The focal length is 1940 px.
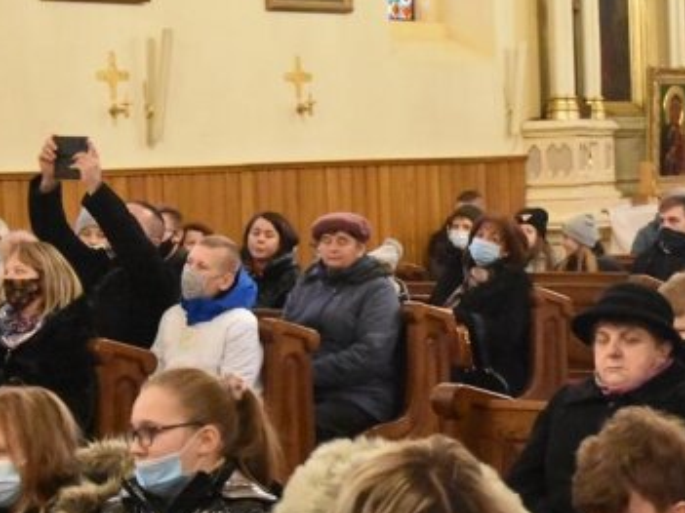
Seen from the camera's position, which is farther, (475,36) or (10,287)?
(475,36)

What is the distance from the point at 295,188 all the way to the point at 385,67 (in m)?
1.48

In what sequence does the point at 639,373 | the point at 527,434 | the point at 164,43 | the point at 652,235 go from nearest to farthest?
the point at 639,373
the point at 527,434
the point at 652,235
the point at 164,43

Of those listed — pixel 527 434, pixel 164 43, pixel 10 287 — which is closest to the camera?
pixel 527 434

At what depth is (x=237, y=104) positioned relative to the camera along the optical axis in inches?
600

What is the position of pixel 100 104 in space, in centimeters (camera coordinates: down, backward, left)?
(-111, -1435, 176)

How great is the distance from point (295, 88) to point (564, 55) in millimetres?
3504

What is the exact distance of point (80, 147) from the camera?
27.4 feet

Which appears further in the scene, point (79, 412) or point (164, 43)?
point (164, 43)

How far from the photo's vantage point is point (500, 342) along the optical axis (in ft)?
31.0

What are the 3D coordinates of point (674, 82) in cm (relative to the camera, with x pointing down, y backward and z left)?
(-173, -1904, -329)

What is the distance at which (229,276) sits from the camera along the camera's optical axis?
787cm

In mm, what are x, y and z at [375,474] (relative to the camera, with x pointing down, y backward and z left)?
(420, -3719, -64)

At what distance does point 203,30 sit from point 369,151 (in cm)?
202

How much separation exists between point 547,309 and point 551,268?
631cm

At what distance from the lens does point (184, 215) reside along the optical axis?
1478 cm

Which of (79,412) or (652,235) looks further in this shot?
(652,235)

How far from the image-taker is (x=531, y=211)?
15.2m

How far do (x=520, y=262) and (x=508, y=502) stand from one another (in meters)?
5.84

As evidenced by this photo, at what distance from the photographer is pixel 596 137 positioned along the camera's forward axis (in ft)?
59.5

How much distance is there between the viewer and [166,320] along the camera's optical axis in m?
8.03

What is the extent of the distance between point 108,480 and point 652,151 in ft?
47.7

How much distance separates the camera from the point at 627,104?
62.7 ft
